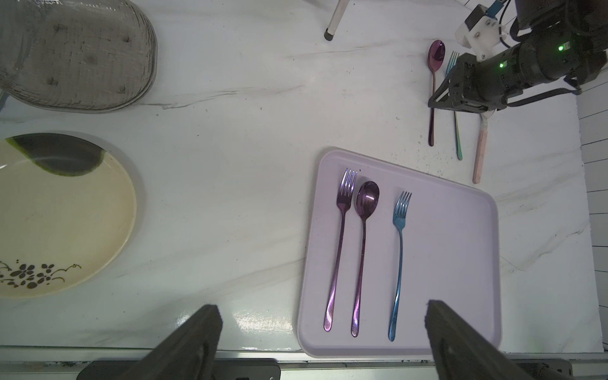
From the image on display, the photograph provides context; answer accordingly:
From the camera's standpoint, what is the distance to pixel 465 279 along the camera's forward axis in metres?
0.389

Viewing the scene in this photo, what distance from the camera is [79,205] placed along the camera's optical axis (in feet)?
0.742

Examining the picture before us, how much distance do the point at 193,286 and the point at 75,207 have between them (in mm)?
145

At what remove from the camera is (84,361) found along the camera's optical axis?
0.214 meters

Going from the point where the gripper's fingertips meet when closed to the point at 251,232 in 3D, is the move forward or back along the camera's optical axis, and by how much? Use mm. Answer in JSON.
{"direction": "forward", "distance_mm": 187}

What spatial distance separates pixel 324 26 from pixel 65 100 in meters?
0.364

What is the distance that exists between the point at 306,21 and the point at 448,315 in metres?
0.415

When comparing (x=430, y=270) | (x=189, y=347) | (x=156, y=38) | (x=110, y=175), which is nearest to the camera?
(x=189, y=347)

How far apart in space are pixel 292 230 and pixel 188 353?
222mm

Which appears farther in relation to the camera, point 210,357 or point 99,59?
point 99,59

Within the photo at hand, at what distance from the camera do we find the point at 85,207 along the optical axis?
22.7 cm

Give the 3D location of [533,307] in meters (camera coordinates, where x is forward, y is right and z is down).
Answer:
(0.440, 0.464, 0.229)

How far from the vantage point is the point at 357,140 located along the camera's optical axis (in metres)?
0.355

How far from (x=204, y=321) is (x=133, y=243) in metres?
0.217

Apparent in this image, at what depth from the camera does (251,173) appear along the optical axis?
29.3 centimetres

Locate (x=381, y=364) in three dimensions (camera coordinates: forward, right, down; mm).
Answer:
(315, 106, 243)

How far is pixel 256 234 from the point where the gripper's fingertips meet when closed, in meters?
0.202

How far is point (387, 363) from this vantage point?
318mm

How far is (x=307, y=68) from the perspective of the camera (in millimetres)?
343

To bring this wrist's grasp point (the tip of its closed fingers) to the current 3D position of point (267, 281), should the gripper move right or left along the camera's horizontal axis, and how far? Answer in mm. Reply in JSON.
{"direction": "left", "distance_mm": 56}

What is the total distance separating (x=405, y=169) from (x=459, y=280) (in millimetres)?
212

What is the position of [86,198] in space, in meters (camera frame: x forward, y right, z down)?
(0.228, -0.240, 0.008)

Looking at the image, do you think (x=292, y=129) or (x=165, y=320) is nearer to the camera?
(x=165, y=320)

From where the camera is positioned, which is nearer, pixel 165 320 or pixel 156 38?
pixel 165 320

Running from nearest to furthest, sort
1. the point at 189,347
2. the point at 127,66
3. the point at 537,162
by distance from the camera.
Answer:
the point at 189,347 → the point at 127,66 → the point at 537,162

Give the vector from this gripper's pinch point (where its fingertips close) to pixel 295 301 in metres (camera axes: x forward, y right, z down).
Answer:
(0.193, -0.019, 0.091)

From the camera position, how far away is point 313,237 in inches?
12.09
